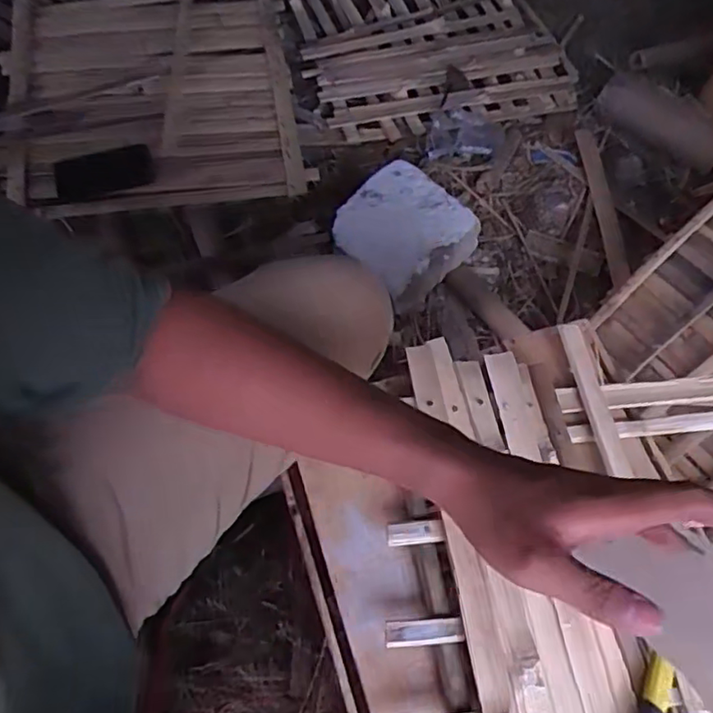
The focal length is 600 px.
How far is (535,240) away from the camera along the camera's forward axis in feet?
3.522

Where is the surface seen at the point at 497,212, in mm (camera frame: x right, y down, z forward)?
(255, -261, 1093)

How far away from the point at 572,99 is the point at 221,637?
43.78 inches

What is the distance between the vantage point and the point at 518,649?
489mm

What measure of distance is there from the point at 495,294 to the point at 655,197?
0.365 m

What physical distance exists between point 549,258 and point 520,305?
0.105m

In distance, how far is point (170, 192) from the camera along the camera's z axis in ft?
3.094

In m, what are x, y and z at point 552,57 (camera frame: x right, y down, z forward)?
(0.384, -0.585, 1.181)

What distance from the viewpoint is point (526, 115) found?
1153 mm

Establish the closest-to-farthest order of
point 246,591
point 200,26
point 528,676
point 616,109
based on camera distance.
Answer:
point 528,676 → point 246,591 → point 200,26 → point 616,109

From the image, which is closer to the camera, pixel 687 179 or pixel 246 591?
pixel 246 591

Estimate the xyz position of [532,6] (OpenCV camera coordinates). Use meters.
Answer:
(0.376, -0.748, 1.288)

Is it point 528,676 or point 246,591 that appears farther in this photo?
point 246,591

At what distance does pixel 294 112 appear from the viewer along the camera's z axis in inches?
42.14

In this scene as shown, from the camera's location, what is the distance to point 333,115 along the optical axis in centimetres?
108.7

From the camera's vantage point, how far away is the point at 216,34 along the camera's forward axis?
103.4 cm

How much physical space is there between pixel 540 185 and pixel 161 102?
26.44 inches

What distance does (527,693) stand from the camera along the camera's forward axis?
0.479 m

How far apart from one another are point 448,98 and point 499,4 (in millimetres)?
283

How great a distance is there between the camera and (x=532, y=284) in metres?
1.053

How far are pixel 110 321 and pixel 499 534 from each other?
0.266 metres

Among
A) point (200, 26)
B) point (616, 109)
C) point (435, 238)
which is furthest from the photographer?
point (616, 109)

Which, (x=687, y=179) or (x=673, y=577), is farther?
(x=687, y=179)
